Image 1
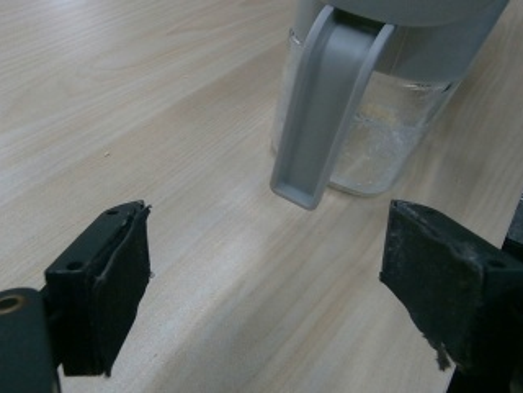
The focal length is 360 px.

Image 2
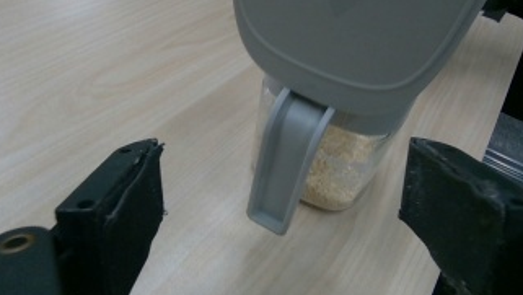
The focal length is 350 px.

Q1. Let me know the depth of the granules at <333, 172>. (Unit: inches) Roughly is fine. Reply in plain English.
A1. Roughly 7 inches.

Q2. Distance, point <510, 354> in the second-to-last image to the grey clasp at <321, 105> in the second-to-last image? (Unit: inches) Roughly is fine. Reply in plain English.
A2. About 3 inches.

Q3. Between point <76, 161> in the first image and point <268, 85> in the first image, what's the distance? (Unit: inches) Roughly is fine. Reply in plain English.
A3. Roughly 5 inches in a straight line.

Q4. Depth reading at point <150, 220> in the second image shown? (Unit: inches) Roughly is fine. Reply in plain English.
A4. Around 3 inches.

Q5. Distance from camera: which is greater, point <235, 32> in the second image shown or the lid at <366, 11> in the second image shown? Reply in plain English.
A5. Point <235, 32> in the second image shown, it's more distant.

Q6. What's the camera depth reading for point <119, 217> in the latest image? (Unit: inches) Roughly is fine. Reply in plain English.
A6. 3 inches or so.

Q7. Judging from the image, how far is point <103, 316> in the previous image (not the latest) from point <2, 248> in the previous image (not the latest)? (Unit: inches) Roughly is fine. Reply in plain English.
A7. That's roughly 4 inches.

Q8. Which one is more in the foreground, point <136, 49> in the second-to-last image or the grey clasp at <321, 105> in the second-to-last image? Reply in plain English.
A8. The grey clasp at <321, 105> in the second-to-last image sits closer.

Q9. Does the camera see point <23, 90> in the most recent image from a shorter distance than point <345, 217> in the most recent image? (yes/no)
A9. no

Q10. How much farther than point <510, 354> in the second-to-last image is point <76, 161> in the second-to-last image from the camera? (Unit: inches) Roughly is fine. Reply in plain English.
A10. About 4 inches.

